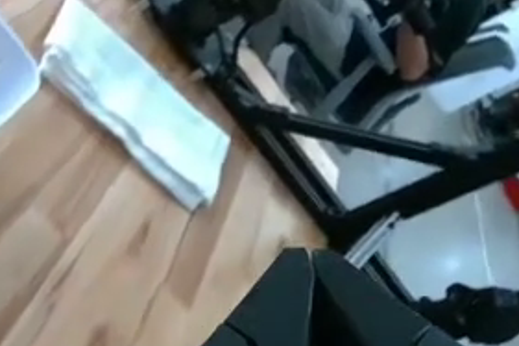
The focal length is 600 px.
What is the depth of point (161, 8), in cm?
71.3
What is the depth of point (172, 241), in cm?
58.2
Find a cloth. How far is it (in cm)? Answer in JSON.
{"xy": [95, 65], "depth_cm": 57.5}
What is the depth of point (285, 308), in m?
0.079
